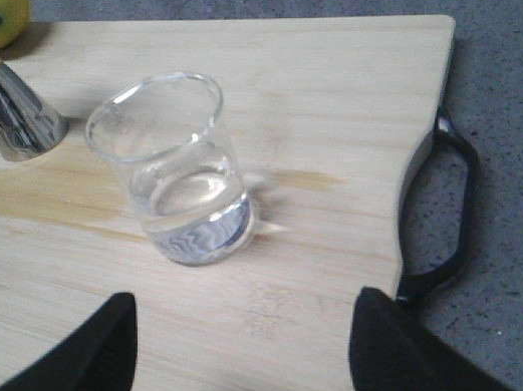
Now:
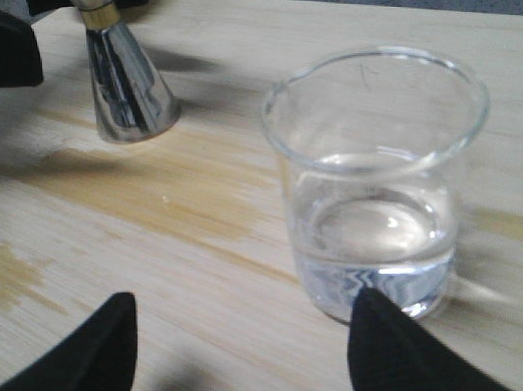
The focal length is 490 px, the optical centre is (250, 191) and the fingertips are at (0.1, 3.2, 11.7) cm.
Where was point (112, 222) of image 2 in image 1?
[16, 222]
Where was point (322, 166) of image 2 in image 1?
[138, 158]
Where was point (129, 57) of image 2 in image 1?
[15, 91]
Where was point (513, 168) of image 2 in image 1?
[305, 139]
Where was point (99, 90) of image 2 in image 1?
out of view
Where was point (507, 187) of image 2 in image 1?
[299, 153]
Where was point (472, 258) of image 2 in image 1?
[270, 205]
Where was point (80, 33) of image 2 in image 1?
out of view
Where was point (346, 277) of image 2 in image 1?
[177, 230]
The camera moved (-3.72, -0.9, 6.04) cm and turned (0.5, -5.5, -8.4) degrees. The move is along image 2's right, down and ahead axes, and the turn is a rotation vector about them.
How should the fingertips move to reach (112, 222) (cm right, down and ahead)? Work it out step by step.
In image 1: (16, 222)
Lens distortion: small
With the camera's turn undone = (16, 222) rotated by (-0.5, 5.5, 8.4) degrees = (69, 195)
Parallax in x = 69 − 112 = -43 px
Pixels from centre = 69 − 250 = -181 px
Depth = (focal length × move right − pixels from centre × move ahead) ÷ parallax = (490 × (-3.72) − (-181) × 6.04) ÷ (-43) = (-1822.8 − (-1093.24)) ÷ (-43) = -729.56 ÷ (-43) = 17.0 cm
Right of the camera = (x − centre x) × depth ÷ focal length = (112 − 250) × 17.0 ÷ 490 = -4.8 cm
Down from the camera = (y − centre y) × depth ÷ focal length = (222 − 191) × 17.0 ÷ 490 = 1.1 cm
From the fingertips = (right, down, depth) − fingertips = (-4.8, 1.1, 17.0) − (0.1, 3.2, 11.7) = (-4.9, -2.1, 5.3) cm
Between the fingers? no
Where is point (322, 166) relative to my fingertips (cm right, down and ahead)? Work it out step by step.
In image 1: (138, 158)
Lens distortion: small
With the camera's turn undone = (138, 158) rotated by (-0.5, 5.5, 8.4) degrees = (192, 150)
Parallax in x = 192 − 322 = -130 px
Pixels from centre = 192 − 250 = -58 px
Depth = (focal length × move right − pixels from centre × move ahead) ÷ parallax = (490 × (-3.72) − (-58) × 6.04) ÷ (-130) = (-1822.8 − (-350.32)) ÷ (-130) = -1472.48 ÷ (-130) = 11.3 cm
Right of the camera = (x − centre x) × depth ÷ focal length = (322 − 250) × 11.3 ÷ 490 = 1.7 cm
Down from the camera = (y − centre y) × depth ÷ focal length = (166 − 191) × 11.3 ÷ 490 = -0.6 cm
From the fingertips = (right, down, depth) − fingertips = (1.7, -0.6, 11.3) − (0.1, 3.2, 11.7) = (1.6, -3.8, -0.4) cm
Between the fingers? no
